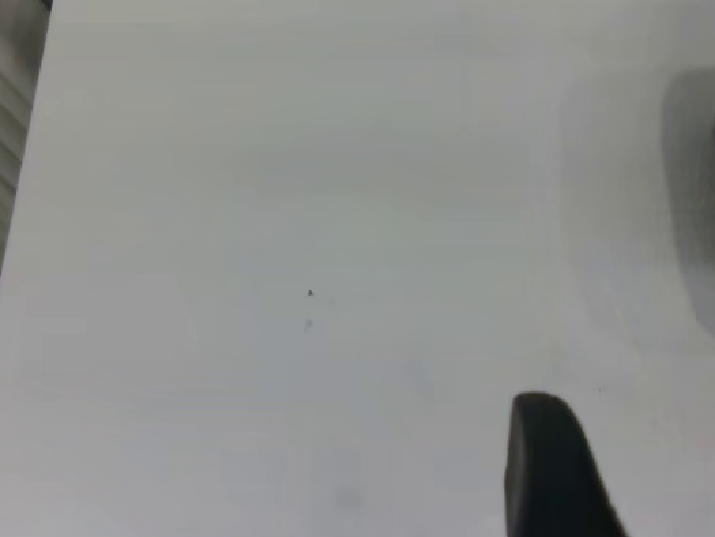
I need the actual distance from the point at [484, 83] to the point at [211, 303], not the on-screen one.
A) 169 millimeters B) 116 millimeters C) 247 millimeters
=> C
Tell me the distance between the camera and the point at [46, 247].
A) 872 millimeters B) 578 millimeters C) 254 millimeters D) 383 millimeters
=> B
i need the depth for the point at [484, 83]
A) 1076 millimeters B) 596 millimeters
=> B
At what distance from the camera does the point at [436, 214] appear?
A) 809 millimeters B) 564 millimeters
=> B
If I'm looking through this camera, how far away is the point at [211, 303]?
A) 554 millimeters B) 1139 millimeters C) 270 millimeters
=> A
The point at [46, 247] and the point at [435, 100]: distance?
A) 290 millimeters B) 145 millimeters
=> A
